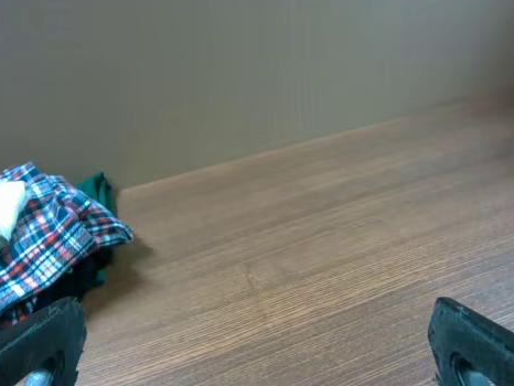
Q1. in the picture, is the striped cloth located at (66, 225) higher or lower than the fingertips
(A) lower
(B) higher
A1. B

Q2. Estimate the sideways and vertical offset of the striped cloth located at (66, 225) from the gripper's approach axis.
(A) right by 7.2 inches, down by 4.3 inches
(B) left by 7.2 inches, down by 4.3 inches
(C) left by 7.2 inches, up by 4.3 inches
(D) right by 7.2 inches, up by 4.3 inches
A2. B

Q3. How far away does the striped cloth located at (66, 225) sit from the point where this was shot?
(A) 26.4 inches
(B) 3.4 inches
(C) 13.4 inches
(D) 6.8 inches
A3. C

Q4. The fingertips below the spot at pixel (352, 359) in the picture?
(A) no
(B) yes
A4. A

